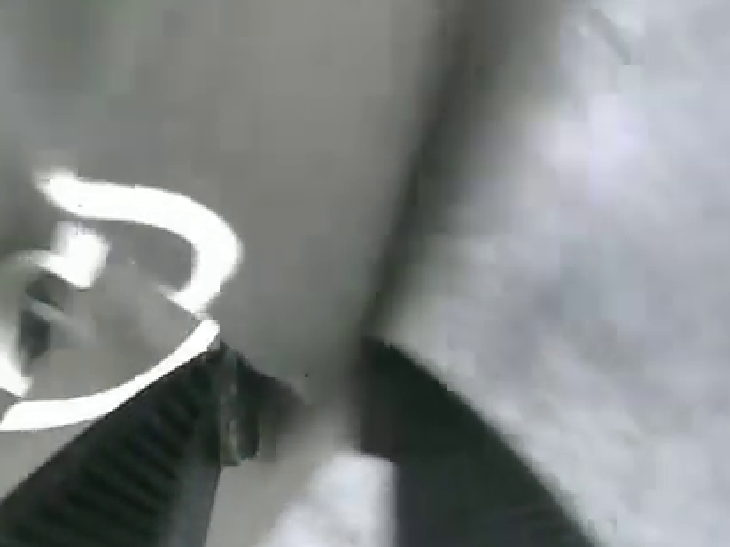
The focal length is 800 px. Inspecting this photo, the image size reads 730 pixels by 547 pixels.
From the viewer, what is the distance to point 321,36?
4.36 inches

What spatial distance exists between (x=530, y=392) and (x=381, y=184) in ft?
0.184

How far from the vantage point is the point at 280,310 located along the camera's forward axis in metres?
0.137

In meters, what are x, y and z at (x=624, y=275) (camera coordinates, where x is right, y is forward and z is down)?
(0.044, 0.138, 0.000)

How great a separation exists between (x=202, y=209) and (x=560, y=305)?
6.4cm

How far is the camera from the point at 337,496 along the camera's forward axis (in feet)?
0.561

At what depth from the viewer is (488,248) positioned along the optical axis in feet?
0.445

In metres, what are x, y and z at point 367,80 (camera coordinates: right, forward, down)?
(0.000, 0.115, -0.028)

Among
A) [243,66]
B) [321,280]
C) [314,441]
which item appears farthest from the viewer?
[314,441]

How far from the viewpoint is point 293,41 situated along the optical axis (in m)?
0.111

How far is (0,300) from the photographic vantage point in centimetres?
13.9

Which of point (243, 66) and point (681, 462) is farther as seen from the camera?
point (681, 462)

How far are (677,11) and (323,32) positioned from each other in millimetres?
49

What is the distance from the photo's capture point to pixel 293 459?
158 mm

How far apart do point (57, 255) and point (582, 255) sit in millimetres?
88

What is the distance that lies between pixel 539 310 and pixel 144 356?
7.1 centimetres

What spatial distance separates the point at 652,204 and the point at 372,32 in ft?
0.173

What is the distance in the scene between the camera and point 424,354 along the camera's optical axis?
149 millimetres

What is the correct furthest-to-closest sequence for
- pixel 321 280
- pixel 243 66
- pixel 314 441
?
pixel 314 441, pixel 321 280, pixel 243 66

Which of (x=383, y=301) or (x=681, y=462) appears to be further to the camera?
(x=681, y=462)

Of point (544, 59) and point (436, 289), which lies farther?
point (436, 289)

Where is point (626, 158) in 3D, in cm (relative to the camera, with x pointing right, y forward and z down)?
(4.0, 12.4, -1.8)

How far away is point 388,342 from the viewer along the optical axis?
140mm
